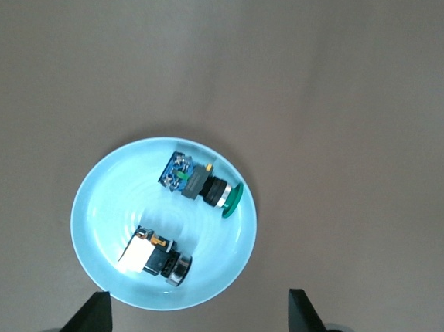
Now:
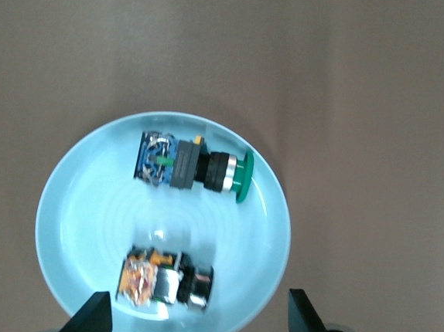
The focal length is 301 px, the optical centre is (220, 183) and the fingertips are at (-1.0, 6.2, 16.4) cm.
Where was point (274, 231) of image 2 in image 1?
[242, 242]
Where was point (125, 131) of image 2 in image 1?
[158, 145]
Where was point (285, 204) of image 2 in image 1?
[255, 226]
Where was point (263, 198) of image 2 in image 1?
[241, 218]
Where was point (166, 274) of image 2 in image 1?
[159, 253]
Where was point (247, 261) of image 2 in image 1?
[217, 258]
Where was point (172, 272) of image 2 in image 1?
[163, 252]
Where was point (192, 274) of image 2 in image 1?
[177, 258]
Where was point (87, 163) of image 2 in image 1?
[124, 159]
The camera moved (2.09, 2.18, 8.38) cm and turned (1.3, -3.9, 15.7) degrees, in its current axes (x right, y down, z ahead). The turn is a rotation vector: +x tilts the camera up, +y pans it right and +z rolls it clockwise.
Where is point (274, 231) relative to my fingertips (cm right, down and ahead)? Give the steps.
In image 1: (242, 242)
Lens distortion: small
Without the rotation = (242, 242) rotated by (-1.3, 3.9, -15.7) degrees = (279, 239)
Disparity in y = 239 - 231 = 8 px, too small to triangulate
Estimated depth ≈ 23.6 cm
Right of the camera = (x - centre x) * depth / focal length = (274 - 220) * 23.6 / 301 = 4.2 cm
Down from the camera = (y - centre y) * depth / focal length = (231 - 183) * 23.6 / 301 = 3.8 cm
Offset = (right, down, depth) - fingertips = (4.2, 3.8, 23.6) - (-1.0, 6.2, 16.4) = (5.2, -2.4, 7.2) cm
Between the fingers? no
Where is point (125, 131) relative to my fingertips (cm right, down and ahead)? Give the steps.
In image 1: (158, 145)
Lens distortion: small
Without the rotation = (158, 145) rotated by (-1.3, 3.9, -15.7) degrees = (172, 167)
Disparity in x = 172 - 125 = 47 px
Pixels from centre = 172 - 220 = -48 px
Depth = (focal length * move right - pixels from centre * move ahead) / disparity = (301 * 2.09 - (-48) * 8.38) / 47 = (629.09 - (-402.24)) / 47 = 1031.33 / 47 = 21.9 cm
Right of the camera = (x - centre x) * depth / focal length = (125 - 220) * 21.9 / 301 = -6.9 cm
Down from the camera = (y - centre y) * depth / focal length = (131 - 183) * 21.9 / 301 = -3.8 cm
Offset = (right, down, depth) - fingertips = (-6.9, -3.8, 21.9) - (-1.0, 6.2, 16.4) = (-5.9, -10.0, 5.5) cm
Between the fingers? no
